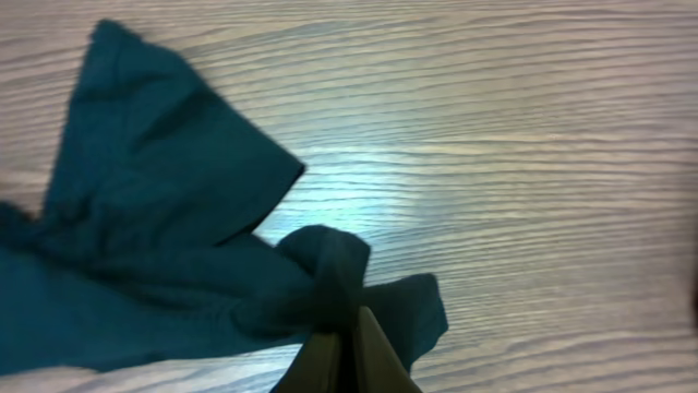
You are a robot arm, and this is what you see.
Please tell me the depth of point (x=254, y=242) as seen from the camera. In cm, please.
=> Approximately 27 centimetres.
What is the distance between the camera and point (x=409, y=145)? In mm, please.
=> Approximately 297 millimetres.
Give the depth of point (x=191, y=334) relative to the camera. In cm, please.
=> Approximately 25 centimetres.
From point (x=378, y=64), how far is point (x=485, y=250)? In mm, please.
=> Approximately 182 millimetres.
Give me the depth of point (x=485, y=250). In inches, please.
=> Approximately 11 inches.
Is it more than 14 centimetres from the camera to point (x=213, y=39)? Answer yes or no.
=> Yes.
